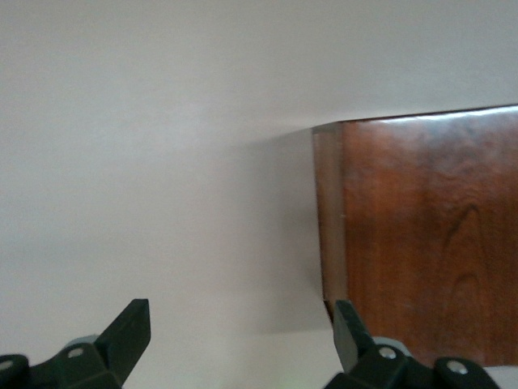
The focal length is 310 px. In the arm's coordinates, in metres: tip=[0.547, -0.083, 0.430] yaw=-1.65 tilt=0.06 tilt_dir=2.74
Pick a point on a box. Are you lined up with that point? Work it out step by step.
Box: at (421, 235)
Going straight down, the gripper lands at: (260, 196)
Offset right in the image ≈ 0.203 m
Offset up in the image ≈ -0.022 m
Image right, in the arm's axes = (cos(yaw), sin(yaw)) = (cos(-1.65), sin(-1.65)) = (-0.079, -0.997)
Image up, in the arm's axes = (-sin(yaw), cos(yaw)) = (0.997, -0.079)
Move = offset right × image right + offset up × image up = 0.203 × (-0.079, -0.997) + (-0.022) × (0.997, -0.079) = (-0.038, -0.201) m
Goal = tip + move = (0.547, -0.083) + (-0.038, -0.201) = (0.509, -0.284) m
Distance to move = √((-0.038)² + (-0.201)²) = 0.205 m
Lined up (within 0.02 m)? 0.205 ≥ 0.02, so no
